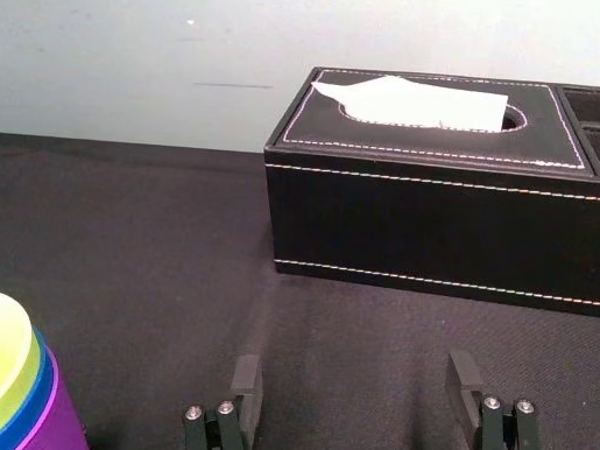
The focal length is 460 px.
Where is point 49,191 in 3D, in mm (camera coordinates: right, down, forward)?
(-212, -28, 399)

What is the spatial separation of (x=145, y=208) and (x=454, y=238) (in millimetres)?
244

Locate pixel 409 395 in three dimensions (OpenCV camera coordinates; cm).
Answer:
(5.7, 8.9, 23.7)

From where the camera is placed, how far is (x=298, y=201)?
0.27 metres

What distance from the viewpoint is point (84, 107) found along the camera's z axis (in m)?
0.77

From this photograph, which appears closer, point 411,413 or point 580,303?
point 411,413

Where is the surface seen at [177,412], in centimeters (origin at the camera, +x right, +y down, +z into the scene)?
(-6.2, 9.6, 23.8)

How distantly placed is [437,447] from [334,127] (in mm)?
177

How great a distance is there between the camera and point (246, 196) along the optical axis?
1.250 feet

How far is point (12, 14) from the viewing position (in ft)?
2.28

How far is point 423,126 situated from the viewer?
0.27 metres

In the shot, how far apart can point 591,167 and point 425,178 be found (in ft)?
0.28

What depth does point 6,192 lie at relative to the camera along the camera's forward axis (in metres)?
0.40

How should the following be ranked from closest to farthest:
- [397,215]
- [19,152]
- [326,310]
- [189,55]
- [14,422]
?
[14,422] < [397,215] < [326,310] < [19,152] < [189,55]

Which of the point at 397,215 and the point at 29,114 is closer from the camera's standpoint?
the point at 397,215

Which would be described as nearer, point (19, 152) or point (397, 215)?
point (397, 215)

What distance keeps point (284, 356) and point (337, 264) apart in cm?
6.7

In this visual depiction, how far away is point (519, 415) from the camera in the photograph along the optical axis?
0.477 ft

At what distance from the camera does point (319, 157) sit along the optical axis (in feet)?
0.81

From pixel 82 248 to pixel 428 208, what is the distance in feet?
0.81

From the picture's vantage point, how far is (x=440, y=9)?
549 millimetres

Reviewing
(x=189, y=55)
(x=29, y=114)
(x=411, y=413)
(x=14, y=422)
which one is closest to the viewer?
(x=14, y=422)

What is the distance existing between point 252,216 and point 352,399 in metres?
0.17
